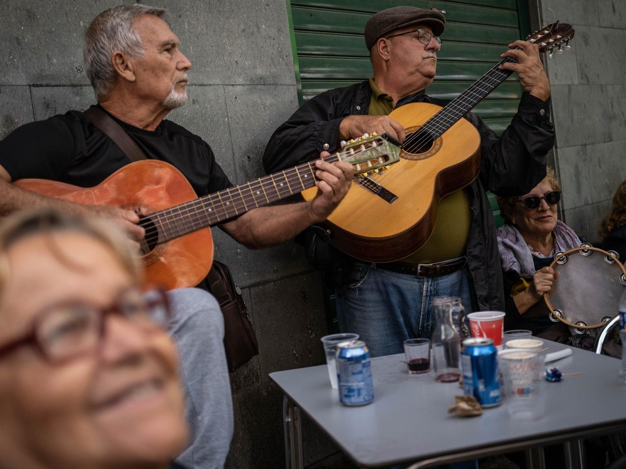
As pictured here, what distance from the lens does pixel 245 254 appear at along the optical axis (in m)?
3.38

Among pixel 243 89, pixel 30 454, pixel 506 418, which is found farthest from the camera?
pixel 243 89

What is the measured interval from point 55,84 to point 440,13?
1979mm

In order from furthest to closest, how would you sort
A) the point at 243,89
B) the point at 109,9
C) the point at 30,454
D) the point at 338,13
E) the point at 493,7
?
the point at 493,7 → the point at 338,13 → the point at 243,89 → the point at 109,9 → the point at 30,454

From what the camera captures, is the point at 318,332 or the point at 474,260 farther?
the point at 318,332

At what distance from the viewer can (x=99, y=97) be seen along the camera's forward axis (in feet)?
8.60

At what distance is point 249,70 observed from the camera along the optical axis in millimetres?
3471

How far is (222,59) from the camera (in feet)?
11.0

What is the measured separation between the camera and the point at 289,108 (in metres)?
3.65

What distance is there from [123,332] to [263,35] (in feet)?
9.72

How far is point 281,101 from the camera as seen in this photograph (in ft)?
11.9

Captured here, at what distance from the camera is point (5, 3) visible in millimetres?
2617

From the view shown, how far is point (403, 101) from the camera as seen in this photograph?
3.34m

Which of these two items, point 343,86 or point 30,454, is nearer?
point 30,454

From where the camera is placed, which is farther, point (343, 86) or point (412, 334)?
point (343, 86)

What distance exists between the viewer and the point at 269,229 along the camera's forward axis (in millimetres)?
2727

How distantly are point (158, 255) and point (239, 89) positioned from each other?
1.43 metres

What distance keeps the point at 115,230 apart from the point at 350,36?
11.2 ft

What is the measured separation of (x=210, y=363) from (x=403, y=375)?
0.69 meters

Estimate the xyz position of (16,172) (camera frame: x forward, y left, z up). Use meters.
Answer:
(2.15, 1.01, 0.21)

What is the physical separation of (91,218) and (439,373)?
1.40m

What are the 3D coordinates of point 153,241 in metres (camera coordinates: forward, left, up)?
(2.28, 0.57, -0.02)

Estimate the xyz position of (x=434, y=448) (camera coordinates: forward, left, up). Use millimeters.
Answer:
(1511, -283, -501)
